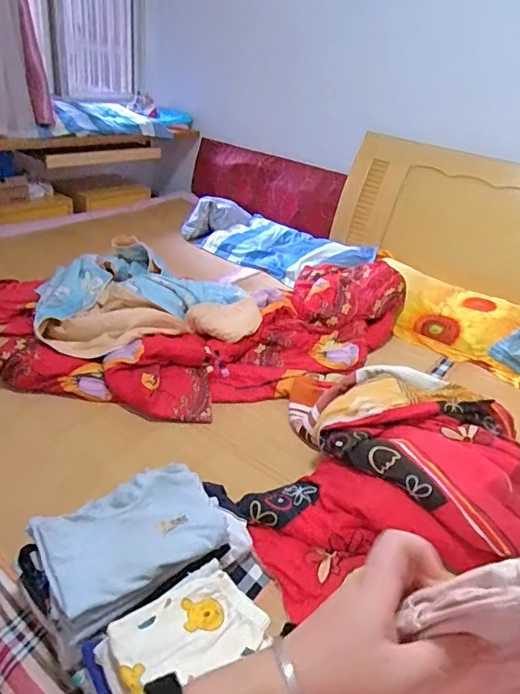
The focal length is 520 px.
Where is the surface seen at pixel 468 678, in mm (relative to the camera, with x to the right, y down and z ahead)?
(129, 205, 321)

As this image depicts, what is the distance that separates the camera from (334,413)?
1.20m

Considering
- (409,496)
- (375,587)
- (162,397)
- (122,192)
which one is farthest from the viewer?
(122,192)

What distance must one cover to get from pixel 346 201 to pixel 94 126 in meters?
1.18

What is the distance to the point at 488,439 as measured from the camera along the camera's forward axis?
119.8 cm

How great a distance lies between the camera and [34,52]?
196.2 cm

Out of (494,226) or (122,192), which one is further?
(122,192)

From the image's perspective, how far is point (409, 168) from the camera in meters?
2.18

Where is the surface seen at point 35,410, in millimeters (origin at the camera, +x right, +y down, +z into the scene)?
(-580, 163, 1337)

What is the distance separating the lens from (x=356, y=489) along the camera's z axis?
3.599 ft

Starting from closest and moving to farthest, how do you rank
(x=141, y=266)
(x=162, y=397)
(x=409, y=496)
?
(x=409, y=496) → (x=162, y=397) → (x=141, y=266)

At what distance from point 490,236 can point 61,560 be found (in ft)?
6.92

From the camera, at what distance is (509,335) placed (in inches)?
71.38

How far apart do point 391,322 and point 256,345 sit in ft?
1.87

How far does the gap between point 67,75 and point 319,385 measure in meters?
1.92

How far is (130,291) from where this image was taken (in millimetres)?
1480

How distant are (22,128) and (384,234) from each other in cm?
155.5

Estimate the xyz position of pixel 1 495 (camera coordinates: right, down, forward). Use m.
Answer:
(-0.670, 0.384, 1.340)

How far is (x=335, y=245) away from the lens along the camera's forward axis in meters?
2.20

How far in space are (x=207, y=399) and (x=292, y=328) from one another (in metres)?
0.41

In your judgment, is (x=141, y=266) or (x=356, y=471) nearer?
(x=356, y=471)

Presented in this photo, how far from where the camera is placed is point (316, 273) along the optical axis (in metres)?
2.03

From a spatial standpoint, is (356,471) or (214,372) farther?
(214,372)
